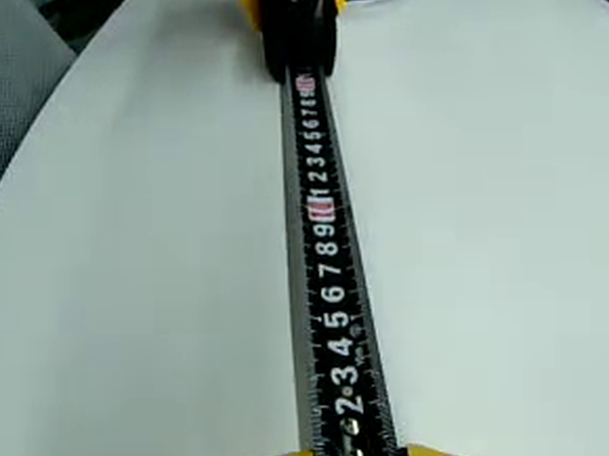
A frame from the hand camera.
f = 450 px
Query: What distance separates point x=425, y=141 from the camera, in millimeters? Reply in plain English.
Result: Approximately 219 millimetres.
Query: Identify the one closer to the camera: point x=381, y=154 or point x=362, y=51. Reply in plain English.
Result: Closer: point x=381, y=154
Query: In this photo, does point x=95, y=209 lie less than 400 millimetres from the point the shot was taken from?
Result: Yes.
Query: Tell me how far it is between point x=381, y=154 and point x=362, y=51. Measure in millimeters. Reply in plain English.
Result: Close to 110 millimetres.
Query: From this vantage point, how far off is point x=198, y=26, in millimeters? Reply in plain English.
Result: About 344 millimetres.
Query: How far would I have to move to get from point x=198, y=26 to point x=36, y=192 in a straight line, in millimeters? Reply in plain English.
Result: Close to 200 millimetres.
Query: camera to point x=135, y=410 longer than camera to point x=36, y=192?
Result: No.
